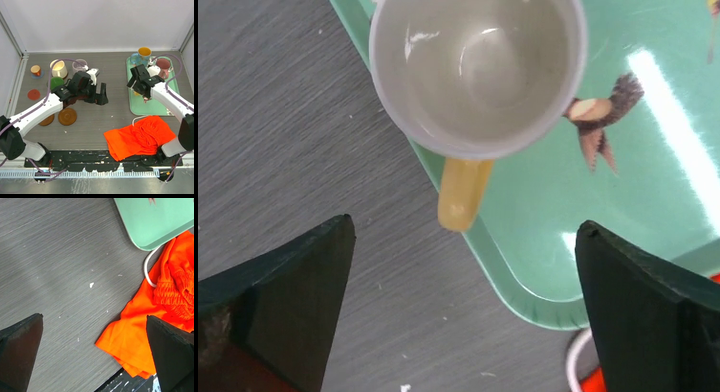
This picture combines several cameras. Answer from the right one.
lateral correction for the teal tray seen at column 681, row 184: Right
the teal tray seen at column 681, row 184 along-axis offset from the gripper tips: 73 millimeters
